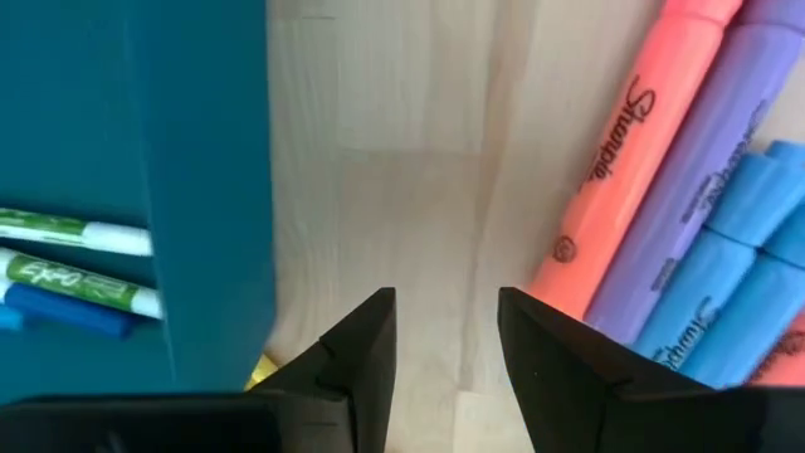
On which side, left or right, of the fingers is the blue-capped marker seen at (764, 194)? Right.
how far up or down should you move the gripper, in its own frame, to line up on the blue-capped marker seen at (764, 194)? Up by 26 millimeters.
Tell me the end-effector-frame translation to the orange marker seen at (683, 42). Right by 62 millimeters; up by 66 millimeters; forward by 19 millimeters.
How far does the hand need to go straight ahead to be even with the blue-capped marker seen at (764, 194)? About 15 millimeters.
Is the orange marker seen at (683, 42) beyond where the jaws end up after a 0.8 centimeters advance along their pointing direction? Yes.
